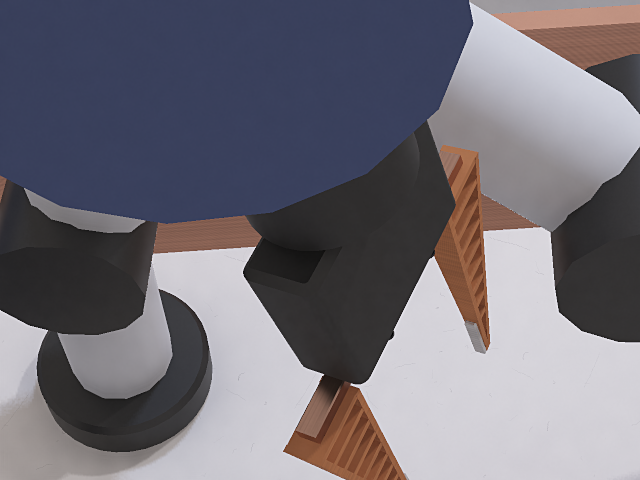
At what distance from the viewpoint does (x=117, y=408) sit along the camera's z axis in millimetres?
783

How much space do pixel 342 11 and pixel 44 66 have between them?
58 millimetres

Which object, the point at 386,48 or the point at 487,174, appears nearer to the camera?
the point at 386,48

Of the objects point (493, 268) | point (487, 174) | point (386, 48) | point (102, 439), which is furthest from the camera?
point (493, 268)

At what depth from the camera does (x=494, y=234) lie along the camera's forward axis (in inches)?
35.66

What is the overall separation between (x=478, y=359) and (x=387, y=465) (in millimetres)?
425

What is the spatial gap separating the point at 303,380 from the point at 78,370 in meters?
0.165

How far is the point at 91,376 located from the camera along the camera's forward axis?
76.6 cm

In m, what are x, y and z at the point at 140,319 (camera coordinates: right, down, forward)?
(-0.115, 0.051, 0.727)

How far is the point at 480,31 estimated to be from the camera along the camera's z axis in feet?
1.602

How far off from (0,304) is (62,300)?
0.127ft

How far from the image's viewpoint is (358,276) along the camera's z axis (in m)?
0.345

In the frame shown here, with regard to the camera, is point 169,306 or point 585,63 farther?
point 585,63

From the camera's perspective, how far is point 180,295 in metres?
0.878

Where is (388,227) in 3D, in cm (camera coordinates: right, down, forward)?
(2.2, -0.4, 35.6)

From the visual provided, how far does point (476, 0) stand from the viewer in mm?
2403

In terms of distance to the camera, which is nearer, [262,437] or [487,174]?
[487,174]

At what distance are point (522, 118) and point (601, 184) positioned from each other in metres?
0.047

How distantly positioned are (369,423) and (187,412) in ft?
1.382

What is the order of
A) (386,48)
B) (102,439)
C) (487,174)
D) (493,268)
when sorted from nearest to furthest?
(386,48) < (487,174) < (102,439) < (493,268)

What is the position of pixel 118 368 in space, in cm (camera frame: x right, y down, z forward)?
(-13.4, 8.6, 75.3)

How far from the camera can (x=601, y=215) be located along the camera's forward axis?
488mm

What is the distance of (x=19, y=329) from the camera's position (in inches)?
33.96
